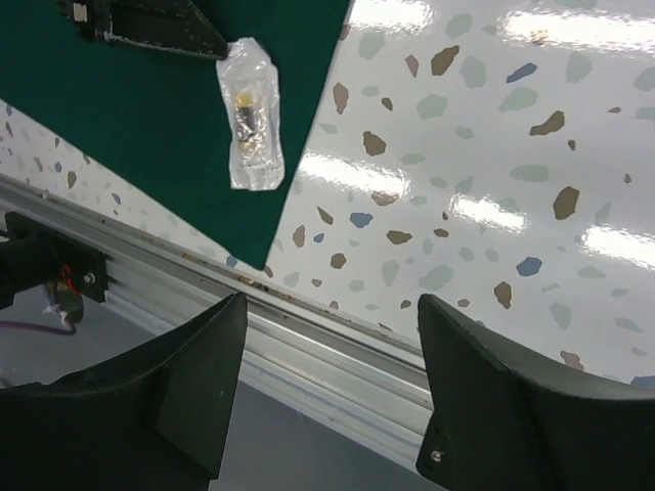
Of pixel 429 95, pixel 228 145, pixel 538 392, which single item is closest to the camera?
pixel 538 392

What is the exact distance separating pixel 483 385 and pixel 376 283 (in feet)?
0.773

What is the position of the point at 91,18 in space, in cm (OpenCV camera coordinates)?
(-15.4, -14.7, 25.0)

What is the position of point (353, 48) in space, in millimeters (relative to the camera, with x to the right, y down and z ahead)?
(12, -137, 270)

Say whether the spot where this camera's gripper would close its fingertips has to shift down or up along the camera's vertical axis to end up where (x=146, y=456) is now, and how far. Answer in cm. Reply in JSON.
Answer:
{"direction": "down", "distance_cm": 1.8}

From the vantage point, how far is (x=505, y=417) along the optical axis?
0.239ft

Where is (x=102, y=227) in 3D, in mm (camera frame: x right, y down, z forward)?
(-274, -29, 470)

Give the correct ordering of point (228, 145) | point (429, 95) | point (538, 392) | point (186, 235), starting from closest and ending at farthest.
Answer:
1. point (538, 392)
2. point (429, 95)
3. point (228, 145)
4. point (186, 235)

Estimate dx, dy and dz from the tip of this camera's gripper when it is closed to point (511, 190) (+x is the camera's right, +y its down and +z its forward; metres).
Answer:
(0.112, -0.056, 0.102)

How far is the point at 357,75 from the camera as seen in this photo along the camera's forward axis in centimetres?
27.4

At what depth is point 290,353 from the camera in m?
0.386

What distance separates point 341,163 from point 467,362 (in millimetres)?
228

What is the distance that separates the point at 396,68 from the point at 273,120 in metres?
0.105

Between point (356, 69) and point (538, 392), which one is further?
point (356, 69)

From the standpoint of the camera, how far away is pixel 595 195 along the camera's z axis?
231mm

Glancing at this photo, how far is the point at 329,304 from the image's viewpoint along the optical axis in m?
0.348

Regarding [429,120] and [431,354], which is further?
[429,120]

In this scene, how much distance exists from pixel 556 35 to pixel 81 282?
1.817ft

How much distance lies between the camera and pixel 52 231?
510mm

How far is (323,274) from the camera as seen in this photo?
34.0 centimetres

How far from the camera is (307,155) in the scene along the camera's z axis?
312mm

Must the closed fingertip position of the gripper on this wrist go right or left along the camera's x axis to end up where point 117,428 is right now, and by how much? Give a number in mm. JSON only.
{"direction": "left", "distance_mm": 32}

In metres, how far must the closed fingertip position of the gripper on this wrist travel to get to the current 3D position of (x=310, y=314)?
0.216

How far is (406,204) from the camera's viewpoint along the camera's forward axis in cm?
28.7

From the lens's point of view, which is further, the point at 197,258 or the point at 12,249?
the point at 12,249

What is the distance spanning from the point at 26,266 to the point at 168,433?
0.520m

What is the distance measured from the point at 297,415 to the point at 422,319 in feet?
1.015
